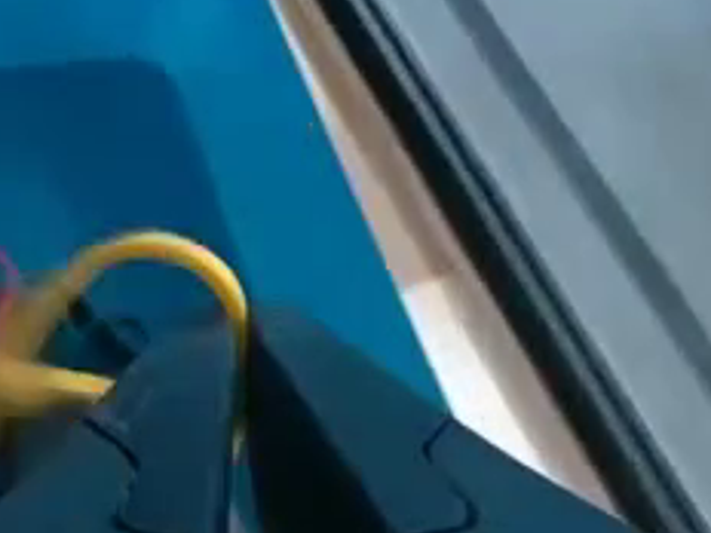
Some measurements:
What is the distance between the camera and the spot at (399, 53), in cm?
46.5 cm
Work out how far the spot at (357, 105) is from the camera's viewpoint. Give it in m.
0.455 m
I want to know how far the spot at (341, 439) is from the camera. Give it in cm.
7.6 cm
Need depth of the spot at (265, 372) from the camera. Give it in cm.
9.1 cm
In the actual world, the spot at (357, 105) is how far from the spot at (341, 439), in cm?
38.9 cm
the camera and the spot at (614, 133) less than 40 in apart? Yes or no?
no
